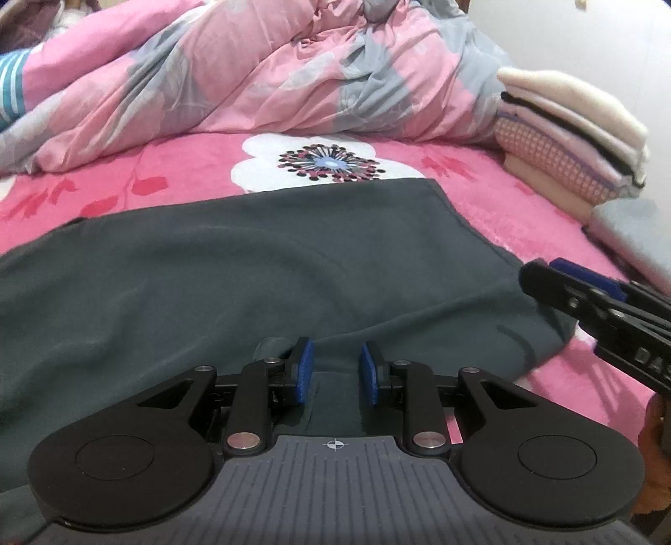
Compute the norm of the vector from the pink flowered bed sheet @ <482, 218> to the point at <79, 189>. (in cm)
47.8

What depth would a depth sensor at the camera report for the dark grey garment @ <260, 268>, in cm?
19.2

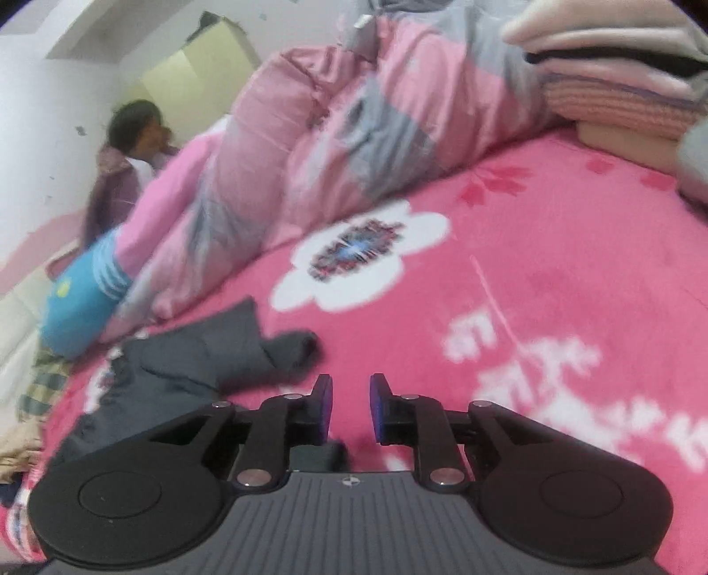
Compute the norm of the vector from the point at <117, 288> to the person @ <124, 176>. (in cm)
53.4

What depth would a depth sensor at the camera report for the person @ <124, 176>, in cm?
85.7

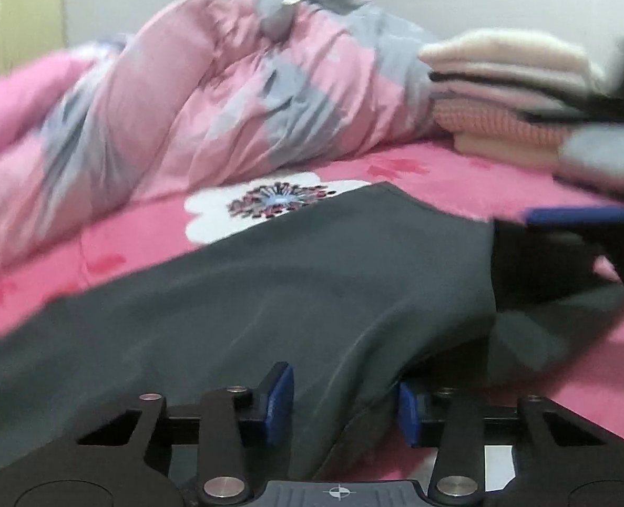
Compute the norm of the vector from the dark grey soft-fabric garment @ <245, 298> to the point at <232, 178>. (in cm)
33.8

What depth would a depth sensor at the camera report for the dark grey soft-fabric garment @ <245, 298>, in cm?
26.0

